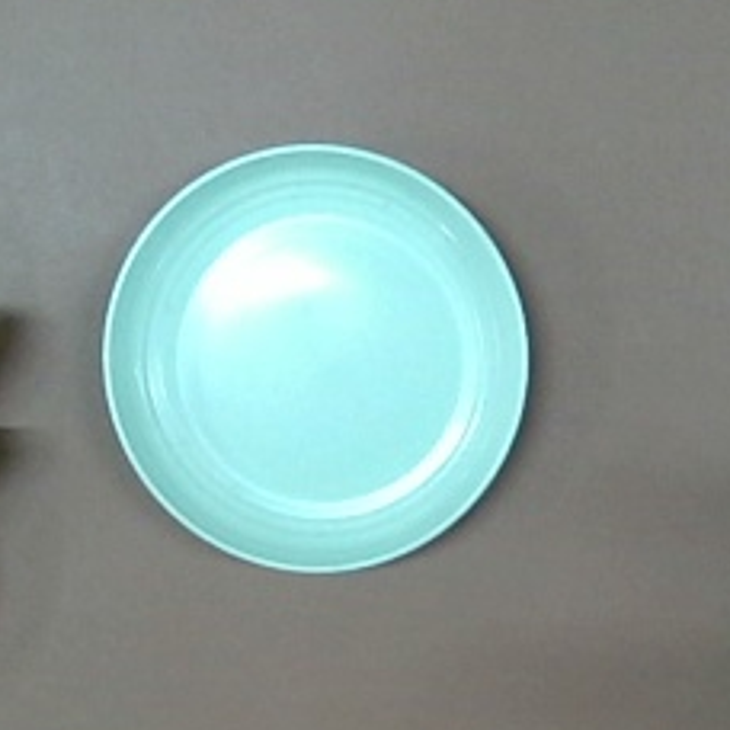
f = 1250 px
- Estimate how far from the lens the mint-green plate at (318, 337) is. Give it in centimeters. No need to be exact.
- 59 centimeters
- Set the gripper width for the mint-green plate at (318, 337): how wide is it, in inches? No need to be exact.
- 8 inches
